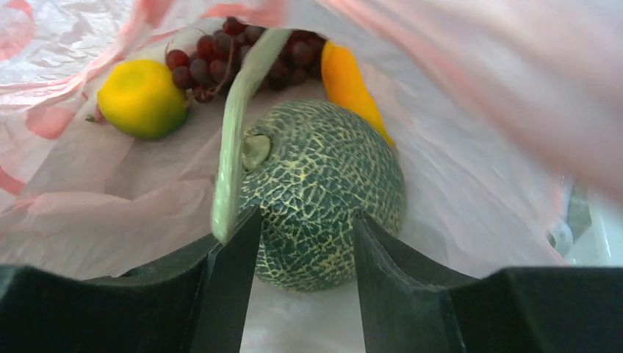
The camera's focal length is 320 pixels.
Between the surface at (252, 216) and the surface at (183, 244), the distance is 17 cm.
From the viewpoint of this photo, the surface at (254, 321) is 24 cm away.
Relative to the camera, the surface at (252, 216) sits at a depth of 13 cm.
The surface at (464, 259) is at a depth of 24 cm.
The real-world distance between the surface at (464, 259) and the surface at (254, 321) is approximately 16 cm.
